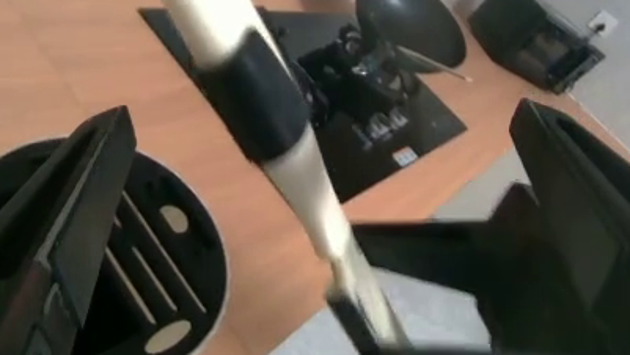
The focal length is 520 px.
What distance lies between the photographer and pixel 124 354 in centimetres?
22.6

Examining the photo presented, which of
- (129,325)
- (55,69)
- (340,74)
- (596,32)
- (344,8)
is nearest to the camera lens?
(129,325)

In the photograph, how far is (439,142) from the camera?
1.052 metres

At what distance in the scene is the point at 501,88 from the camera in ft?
4.846

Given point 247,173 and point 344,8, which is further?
point 344,8

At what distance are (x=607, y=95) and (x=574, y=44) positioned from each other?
291 mm

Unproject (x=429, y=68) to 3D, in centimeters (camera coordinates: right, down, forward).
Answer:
(22.2, -21.4, 100.4)

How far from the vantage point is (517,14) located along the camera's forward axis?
4.920ft

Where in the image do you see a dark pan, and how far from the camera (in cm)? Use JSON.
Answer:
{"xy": [406, 11], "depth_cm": 106.4}

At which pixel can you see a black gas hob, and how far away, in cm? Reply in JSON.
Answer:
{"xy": [305, 58], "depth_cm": 94.8}

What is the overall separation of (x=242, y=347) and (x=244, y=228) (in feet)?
0.503

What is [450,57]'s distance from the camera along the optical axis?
3.391 ft

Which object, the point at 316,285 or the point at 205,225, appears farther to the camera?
the point at 316,285

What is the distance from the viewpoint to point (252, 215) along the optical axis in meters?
0.657

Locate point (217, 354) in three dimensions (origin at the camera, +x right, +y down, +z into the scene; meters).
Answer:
(-0.094, 0.169, 0.500)

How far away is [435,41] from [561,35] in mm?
648

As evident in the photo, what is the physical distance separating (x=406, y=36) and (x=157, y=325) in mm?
927

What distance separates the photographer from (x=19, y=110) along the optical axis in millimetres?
522

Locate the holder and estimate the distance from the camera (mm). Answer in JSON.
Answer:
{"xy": [109, 286], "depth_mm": 242}

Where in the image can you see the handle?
(256, 90)

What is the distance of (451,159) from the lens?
103.8cm
